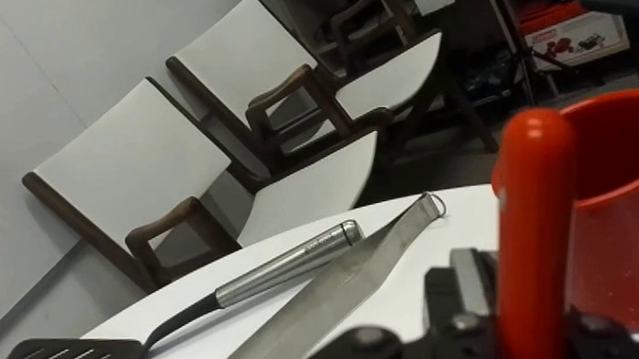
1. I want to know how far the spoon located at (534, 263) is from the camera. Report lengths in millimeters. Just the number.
112
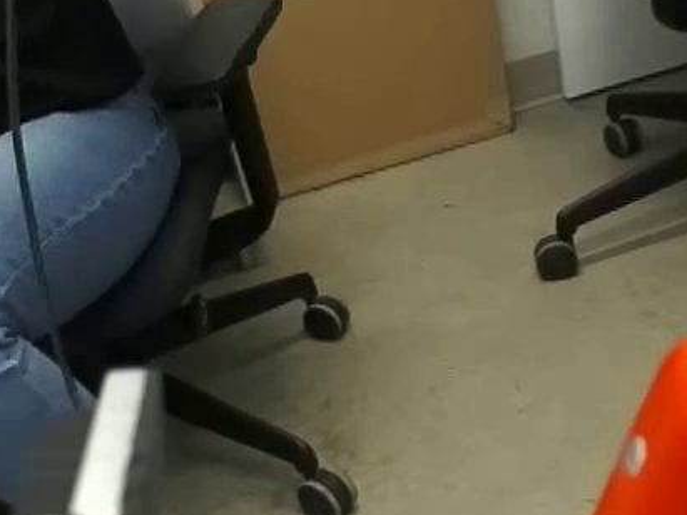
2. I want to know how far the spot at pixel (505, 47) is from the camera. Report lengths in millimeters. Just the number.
2414
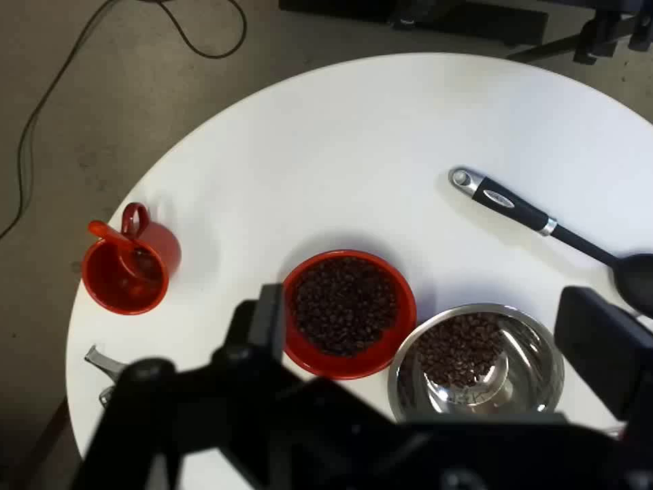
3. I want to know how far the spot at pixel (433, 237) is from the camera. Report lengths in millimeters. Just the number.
587
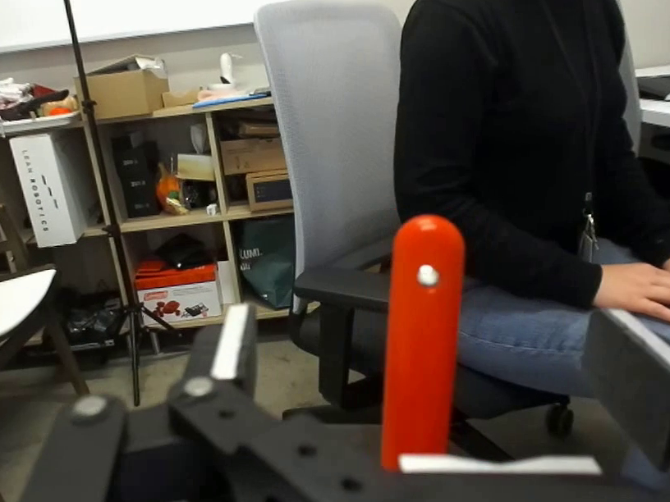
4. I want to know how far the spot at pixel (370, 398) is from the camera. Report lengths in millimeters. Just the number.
1168
